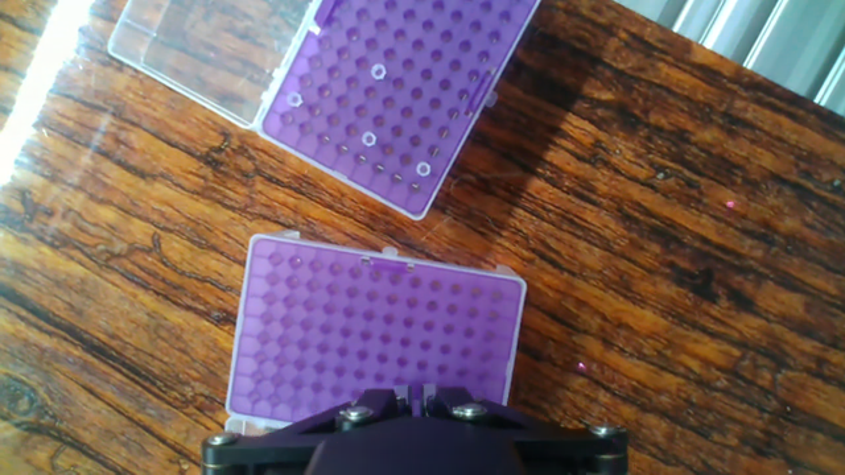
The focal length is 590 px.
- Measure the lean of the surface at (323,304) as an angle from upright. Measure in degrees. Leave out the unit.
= 75
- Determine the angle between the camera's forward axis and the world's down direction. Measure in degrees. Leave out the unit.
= 5
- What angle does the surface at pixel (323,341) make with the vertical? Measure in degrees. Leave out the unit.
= 51
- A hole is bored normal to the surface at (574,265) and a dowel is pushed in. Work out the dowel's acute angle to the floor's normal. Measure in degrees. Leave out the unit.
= 0
